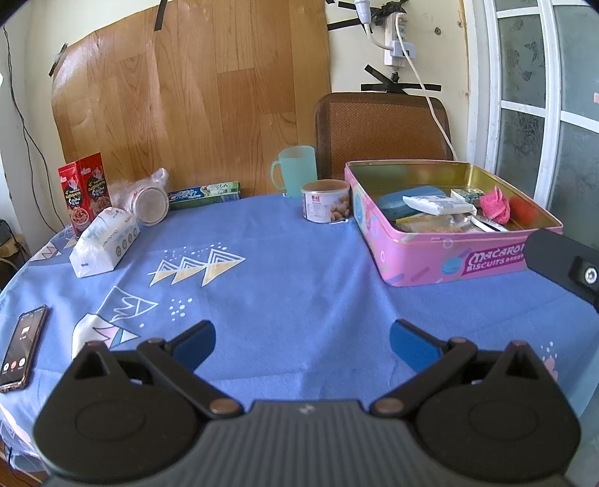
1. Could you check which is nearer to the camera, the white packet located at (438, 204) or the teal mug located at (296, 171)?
That would be the white packet.
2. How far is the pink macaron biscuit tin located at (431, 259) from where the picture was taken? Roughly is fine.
I'd estimate 28 cm.
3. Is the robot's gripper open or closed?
The gripper is open.
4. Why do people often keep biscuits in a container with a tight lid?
To keep them crisp
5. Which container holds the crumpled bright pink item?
The pink biscuit tin
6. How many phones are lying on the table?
There is one phone on the table.
